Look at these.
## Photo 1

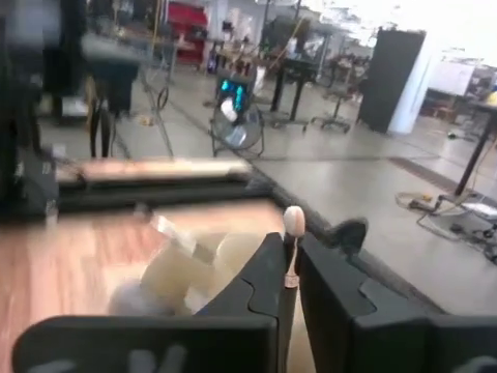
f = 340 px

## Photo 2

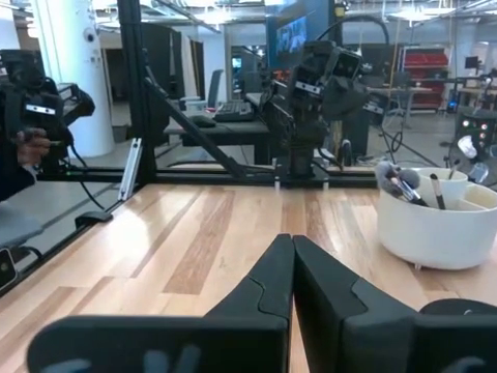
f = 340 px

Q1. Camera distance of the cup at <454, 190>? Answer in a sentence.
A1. From where the picture was taken, the cup at <454, 190> is about 0.4 meters away.

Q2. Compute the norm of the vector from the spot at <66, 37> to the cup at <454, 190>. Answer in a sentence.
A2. The cup at <454, 190> lies at a distance from the spot at <66, 37> of about 4.5 meters.

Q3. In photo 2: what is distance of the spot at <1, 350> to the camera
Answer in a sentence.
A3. The distance from the camera to the spot at <1, 350> comes out to 0.3 meters.

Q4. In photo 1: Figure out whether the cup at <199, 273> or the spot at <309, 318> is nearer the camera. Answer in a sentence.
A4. Between the cup at <199, 273> and the spot at <309, 318>, the nearer to the camera turns out to be the spot at <309, 318>.

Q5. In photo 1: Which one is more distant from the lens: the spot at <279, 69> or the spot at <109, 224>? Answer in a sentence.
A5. Checking the spot at <279, 69> against the spot at <109, 224>, the farther from the camera turns out to be the spot at <279, 69>.

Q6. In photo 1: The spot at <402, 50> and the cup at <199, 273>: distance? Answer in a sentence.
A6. The Euclidean distance from the spot at <402, 50> to the cup at <199, 273> measures 5.7 meters.

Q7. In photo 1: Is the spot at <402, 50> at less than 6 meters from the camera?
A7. Yes

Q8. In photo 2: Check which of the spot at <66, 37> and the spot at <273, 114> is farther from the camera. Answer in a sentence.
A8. Of the pair the spot at <66, 37> and the spot at <273, 114>, the one farther out is the spot at <66, 37>.

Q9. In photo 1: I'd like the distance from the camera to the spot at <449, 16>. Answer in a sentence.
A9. The range from the camera to the spot at <449, 16> is 4.6 meters.

